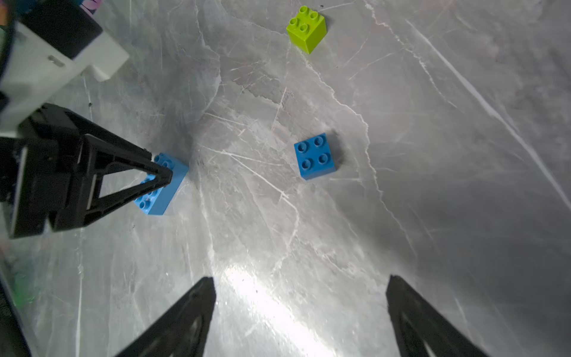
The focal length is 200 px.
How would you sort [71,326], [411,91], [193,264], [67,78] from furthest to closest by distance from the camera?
[71,326]
[193,264]
[411,91]
[67,78]

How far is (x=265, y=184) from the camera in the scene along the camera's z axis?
0.698 ft

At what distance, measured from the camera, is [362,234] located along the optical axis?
176 mm

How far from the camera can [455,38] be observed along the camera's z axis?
188 millimetres

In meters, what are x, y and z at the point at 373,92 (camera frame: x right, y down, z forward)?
(0.079, -0.075, 0.200)

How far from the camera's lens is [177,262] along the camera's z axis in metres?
0.224

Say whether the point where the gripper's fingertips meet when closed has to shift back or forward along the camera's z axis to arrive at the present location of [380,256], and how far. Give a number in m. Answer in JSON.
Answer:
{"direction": "forward", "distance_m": 0.073}

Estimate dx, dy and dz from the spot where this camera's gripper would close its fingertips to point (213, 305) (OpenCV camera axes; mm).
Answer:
(-40, 9, 1)

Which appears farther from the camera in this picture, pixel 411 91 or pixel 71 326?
pixel 71 326

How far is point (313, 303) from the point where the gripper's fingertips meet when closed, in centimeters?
9.8

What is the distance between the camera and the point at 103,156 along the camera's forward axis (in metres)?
0.164

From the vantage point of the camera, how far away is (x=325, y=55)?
226 mm

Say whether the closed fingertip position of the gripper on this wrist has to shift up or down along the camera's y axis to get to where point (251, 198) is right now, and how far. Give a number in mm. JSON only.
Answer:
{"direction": "up", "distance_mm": 26}

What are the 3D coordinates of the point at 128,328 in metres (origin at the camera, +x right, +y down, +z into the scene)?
(-0.187, 0.162, 0.224)

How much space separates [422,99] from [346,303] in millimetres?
183

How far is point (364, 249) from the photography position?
173 millimetres

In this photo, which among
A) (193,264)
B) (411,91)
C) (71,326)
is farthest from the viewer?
(71,326)

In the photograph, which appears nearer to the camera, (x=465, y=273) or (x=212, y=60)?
(x=465, y=273)

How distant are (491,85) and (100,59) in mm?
311

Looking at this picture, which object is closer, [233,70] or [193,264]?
[193,264]

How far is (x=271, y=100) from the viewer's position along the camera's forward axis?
234 mm

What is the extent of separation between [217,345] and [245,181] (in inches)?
5.90

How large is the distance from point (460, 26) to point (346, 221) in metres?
0.204

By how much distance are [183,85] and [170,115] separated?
44 mm

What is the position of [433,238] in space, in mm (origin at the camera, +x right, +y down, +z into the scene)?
(110, 49, 160)

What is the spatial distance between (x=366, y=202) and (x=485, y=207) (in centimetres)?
8.7

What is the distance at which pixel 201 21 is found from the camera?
303 mm
